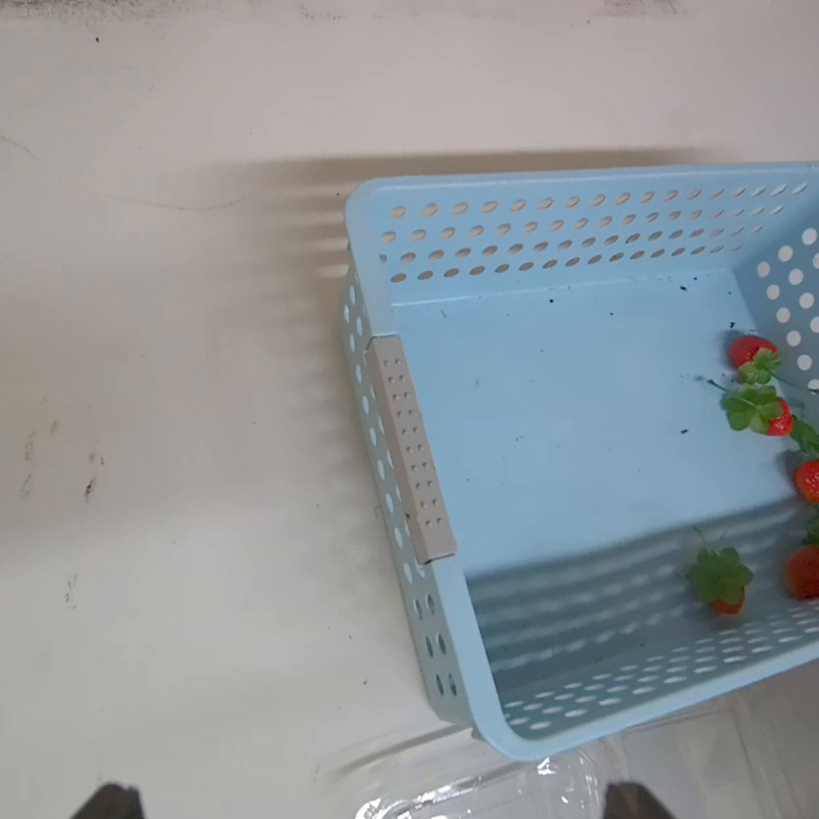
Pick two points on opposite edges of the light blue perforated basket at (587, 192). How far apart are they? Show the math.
Physical size ≈ 21.5 cm
Opposite edges: (581, 173), (754, 684)
Size in the image = √((754 − 581)² + (684 − 173)²) = 539 px
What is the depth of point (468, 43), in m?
0.431
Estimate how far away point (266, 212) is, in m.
0.349
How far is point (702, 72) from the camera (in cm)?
48.8
